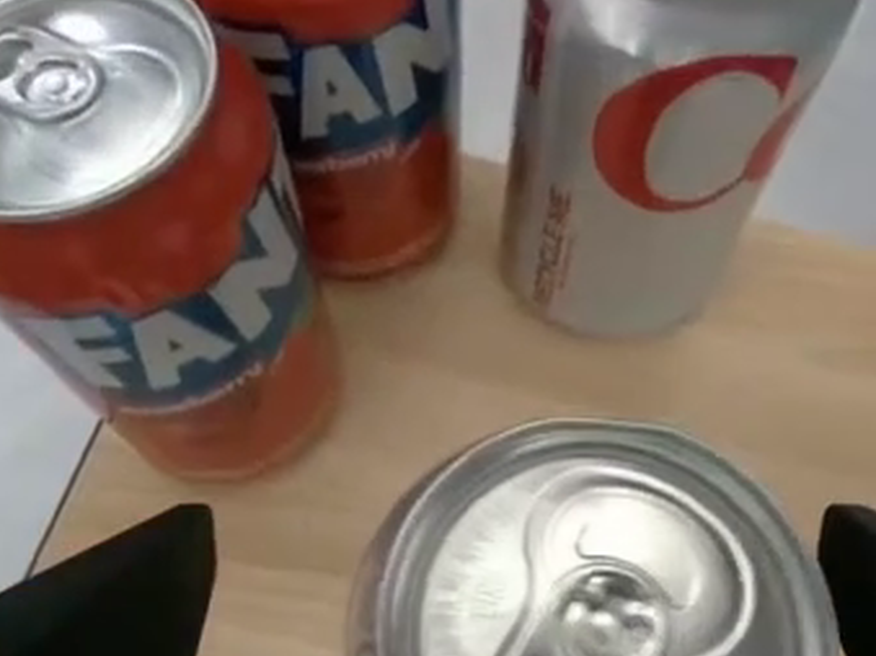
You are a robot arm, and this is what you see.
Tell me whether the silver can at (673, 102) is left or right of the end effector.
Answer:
Right
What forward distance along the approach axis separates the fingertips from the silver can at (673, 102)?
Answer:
Around 7.1 cm
